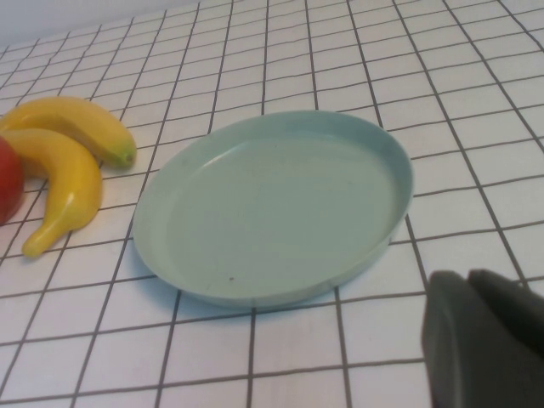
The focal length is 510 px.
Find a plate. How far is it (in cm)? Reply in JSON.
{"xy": [280, 204], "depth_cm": 34.4}
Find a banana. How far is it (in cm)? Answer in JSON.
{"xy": [48, 153], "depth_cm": 40.2}
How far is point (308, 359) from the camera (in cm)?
25.4
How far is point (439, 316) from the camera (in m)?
0.108
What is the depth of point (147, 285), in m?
0.317
